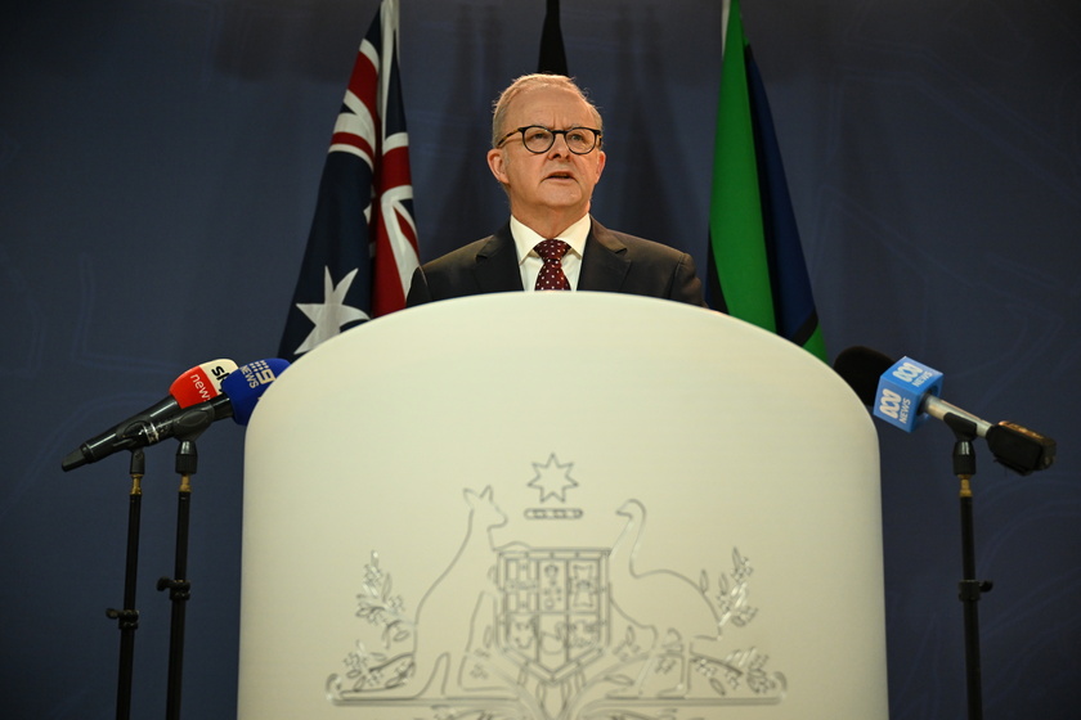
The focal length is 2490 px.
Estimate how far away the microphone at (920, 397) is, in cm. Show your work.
Edge pixels: (836, 358), (1050, 465)
Actual span parallel to the image plane ≈ 27.1 cm
Span in the image = √((1050 − 836)² + (465 − 358)²) = 239 px
Distance from the camera = focal length × actual span / span in the image = 2490 × 27.1 / 239 = 282.3 cm
